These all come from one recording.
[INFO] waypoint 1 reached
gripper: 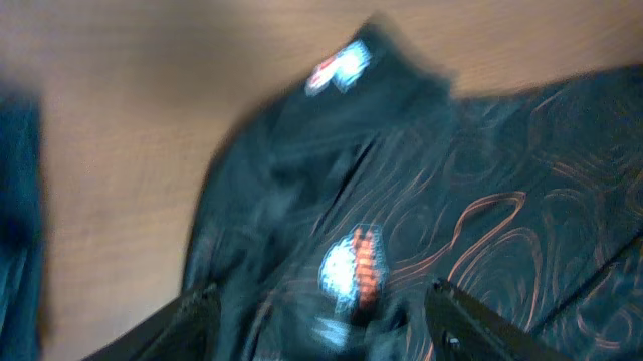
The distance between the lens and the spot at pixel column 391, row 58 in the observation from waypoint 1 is 32.1 cm.
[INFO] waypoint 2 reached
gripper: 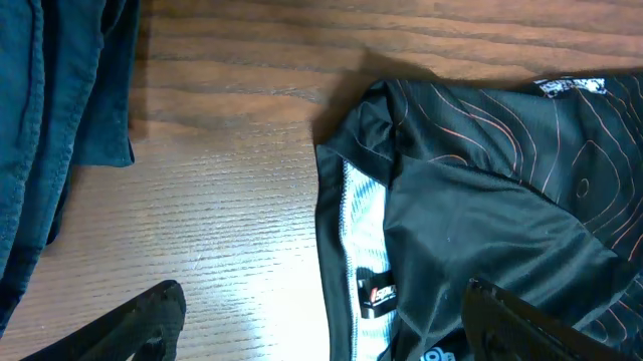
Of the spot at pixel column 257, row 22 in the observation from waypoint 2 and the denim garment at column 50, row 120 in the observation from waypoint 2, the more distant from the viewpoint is the spot at pixel column 257, row 22 in the observation from waypoint 2.
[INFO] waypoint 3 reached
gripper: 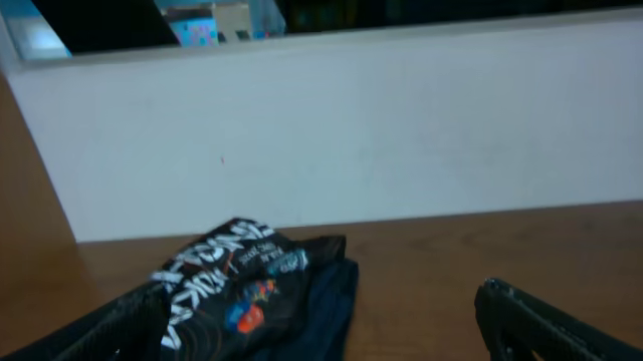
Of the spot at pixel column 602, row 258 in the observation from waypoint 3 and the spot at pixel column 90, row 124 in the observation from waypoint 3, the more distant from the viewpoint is the spot at pixel column 90, row 124 in the observation from waypoint 3.
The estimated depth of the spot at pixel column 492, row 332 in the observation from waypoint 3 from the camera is 8.7 cm.
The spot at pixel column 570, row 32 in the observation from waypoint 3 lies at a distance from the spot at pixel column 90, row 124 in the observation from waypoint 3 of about 89.8 cm.
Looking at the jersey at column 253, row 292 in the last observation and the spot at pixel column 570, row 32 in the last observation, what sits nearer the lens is the jersey at column 253, row 292 in the last observation.
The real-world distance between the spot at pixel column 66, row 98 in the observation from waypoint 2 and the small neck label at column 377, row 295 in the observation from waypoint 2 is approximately 19.6 cm.
